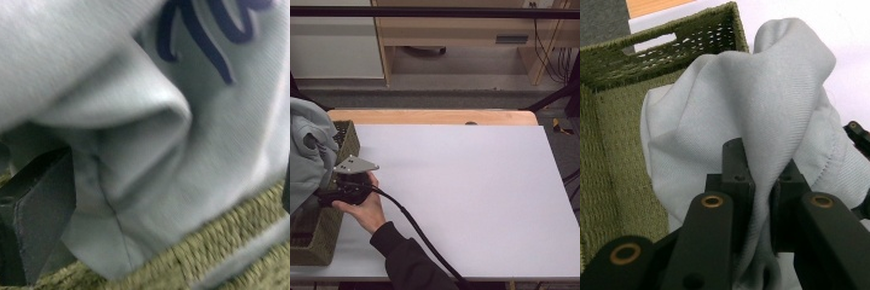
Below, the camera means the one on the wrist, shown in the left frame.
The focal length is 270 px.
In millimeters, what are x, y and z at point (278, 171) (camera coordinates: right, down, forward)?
(64, 13, 125)

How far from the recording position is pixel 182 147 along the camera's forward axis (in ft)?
0.38

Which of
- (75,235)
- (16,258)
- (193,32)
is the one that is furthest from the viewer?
(75,235)

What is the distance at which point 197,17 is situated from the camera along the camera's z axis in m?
0.10

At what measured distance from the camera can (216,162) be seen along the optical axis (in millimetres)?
113

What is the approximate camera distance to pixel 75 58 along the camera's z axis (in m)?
0.07

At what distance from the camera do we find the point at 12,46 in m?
0.07

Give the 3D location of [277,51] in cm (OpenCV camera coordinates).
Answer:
(5.2, -3.7, 10.3)

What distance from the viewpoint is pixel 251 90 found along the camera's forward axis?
0.11 metres

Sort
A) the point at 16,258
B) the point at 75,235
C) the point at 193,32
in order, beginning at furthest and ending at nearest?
1. the point at 75,235
2. the point at 193,32
3. the point at 16,258

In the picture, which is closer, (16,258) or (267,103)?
(16,258)

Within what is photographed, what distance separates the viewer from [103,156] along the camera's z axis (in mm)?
111

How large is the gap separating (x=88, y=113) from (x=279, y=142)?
0.292 ft

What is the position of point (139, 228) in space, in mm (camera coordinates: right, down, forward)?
(-2, 37, 118)

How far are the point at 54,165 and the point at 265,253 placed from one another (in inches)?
4.61

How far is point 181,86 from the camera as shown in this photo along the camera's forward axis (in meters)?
0.11

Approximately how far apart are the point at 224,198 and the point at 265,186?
0.96 inches

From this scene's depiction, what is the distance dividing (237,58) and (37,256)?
97mm

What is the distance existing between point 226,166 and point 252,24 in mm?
57

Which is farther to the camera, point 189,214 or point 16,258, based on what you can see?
point 189,214

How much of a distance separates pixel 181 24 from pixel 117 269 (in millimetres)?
106

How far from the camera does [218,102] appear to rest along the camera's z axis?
4.36 inches

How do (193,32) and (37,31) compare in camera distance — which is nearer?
(37,31)
